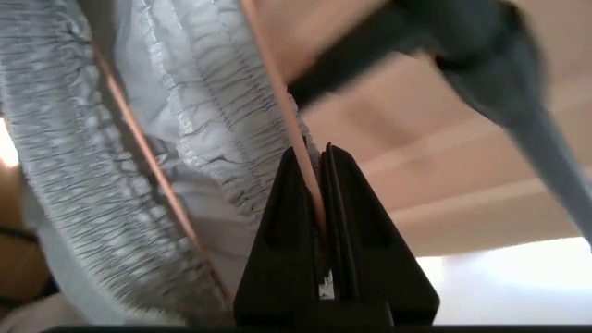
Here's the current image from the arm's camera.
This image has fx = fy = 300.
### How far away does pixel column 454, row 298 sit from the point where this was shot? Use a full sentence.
The z-distance from the camera to pixel column 454, row 298 is 672 millimeters.

